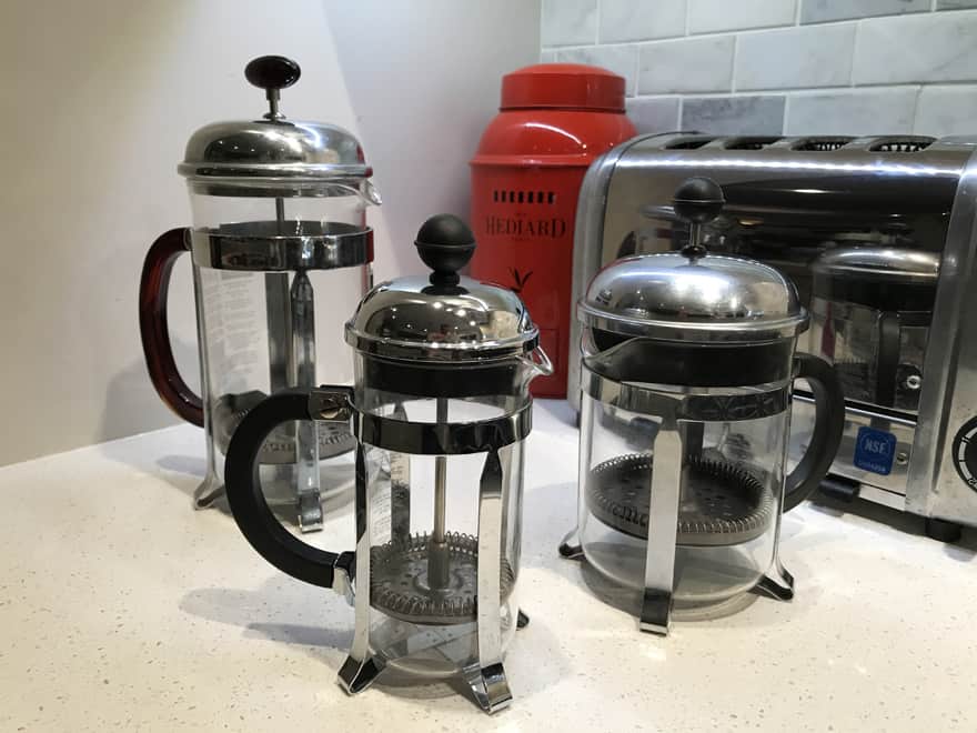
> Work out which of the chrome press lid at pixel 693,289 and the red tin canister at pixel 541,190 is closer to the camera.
The chrome press lid.
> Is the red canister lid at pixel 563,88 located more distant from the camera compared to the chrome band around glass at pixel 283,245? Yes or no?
Yes.
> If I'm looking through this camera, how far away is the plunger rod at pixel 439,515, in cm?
About 54.9 cm.
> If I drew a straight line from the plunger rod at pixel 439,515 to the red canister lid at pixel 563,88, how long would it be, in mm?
About 413 mm.
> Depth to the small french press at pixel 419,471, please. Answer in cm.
About 54.3 cm.
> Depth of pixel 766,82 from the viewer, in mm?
About 878 mm.
